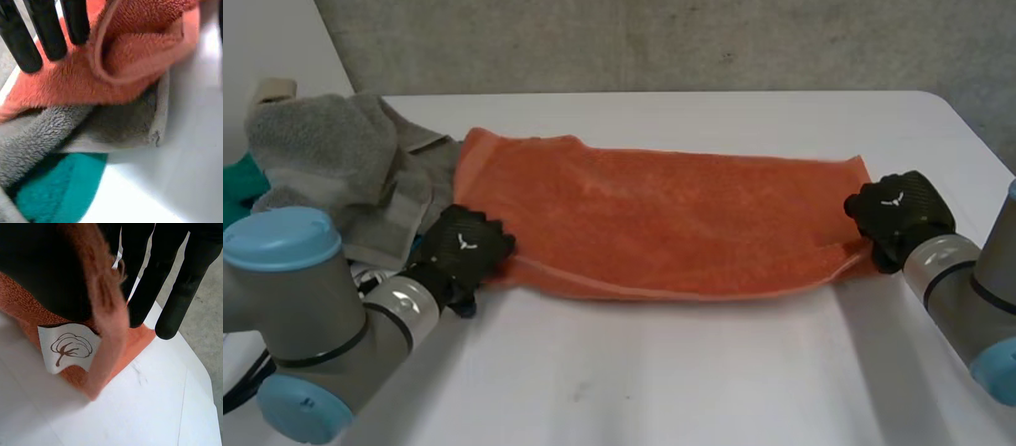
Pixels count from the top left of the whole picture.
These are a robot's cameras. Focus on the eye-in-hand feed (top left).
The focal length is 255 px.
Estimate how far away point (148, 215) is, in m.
0.129
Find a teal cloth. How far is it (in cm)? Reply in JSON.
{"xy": [62, 192], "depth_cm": 15.3}
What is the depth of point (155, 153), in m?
0.146
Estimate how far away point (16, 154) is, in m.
0.160
